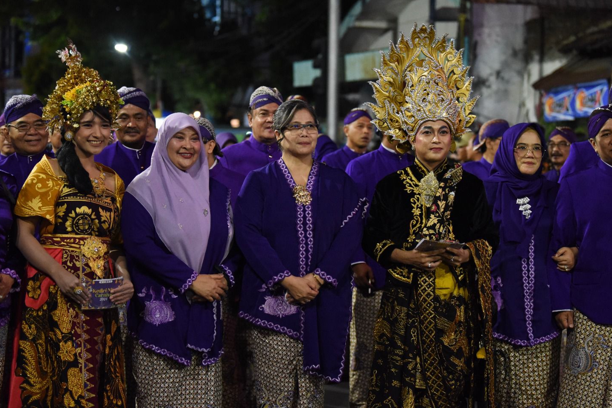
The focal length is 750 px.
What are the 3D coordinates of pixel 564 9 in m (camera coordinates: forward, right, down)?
(14.01, 4.87, -3.66)

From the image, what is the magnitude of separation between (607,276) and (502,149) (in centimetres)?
100

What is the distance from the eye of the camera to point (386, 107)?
4.51 meters

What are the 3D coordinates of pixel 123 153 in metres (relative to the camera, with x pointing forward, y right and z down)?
(5.56, -1.35, -0.37)

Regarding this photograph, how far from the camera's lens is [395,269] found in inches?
168

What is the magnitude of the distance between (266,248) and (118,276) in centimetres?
85

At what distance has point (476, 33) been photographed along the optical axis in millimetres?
15629

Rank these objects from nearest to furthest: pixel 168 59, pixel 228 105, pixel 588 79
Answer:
pixel 588 79
pixel 168 59
pixel 228 105

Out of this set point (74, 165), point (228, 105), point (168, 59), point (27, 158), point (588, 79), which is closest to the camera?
point (74, 165)

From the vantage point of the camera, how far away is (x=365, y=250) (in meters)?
4.44

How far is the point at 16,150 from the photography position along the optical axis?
219 inches

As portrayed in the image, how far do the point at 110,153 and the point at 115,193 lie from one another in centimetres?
132

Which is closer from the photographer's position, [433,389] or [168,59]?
[433,389]

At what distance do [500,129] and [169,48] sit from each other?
16.4m

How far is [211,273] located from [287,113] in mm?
1034

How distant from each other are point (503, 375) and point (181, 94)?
20185mm

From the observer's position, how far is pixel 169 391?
4.22 m

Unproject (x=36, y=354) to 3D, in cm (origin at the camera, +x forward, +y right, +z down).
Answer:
(406, -146, 81)

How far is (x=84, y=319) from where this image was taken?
406 centimetres

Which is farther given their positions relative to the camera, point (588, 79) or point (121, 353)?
point (588, 79)

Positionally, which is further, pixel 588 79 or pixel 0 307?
pixel 588 79

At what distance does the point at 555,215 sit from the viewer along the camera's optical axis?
4.60 metres

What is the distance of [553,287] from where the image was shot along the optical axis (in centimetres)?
453
